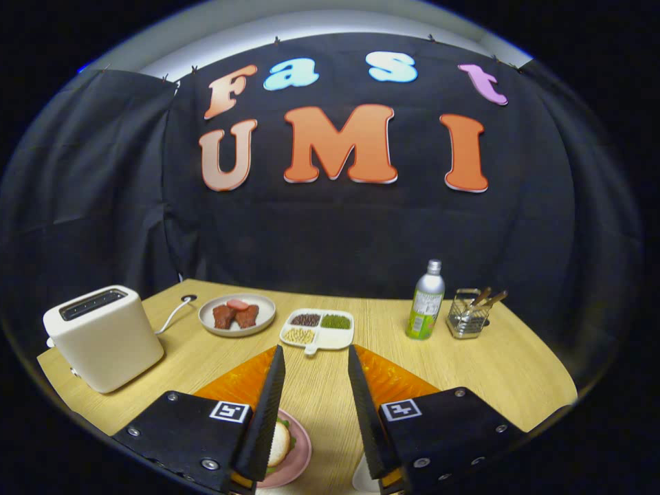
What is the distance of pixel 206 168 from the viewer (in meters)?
0.804

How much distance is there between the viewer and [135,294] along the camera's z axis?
0.264 metres

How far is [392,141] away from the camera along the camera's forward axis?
2.026 feet

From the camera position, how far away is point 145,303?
0.518 metres

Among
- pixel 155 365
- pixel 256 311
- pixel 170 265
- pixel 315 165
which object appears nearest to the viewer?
pixel 155 365

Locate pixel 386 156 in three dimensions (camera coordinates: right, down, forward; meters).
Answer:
(0.176, -0.323, 0.632)

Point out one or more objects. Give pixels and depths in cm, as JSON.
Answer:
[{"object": "leafy greens", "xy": [287, 425], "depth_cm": 18.5}]

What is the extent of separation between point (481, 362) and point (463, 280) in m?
0.396

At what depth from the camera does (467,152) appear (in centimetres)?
56.3

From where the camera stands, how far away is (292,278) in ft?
2.634

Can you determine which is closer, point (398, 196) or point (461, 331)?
point (461, 331)

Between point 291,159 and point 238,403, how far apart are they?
2.544 feet

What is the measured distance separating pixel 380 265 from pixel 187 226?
2.838 ft

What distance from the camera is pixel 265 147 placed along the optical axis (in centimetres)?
72.3

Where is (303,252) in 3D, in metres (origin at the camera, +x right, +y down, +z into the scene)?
(-0.091, 0.020, 0.772)

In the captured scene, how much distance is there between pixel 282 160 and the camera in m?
0.719

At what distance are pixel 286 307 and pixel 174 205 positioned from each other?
31.63 inches

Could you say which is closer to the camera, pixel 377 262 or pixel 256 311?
pixel 256 311
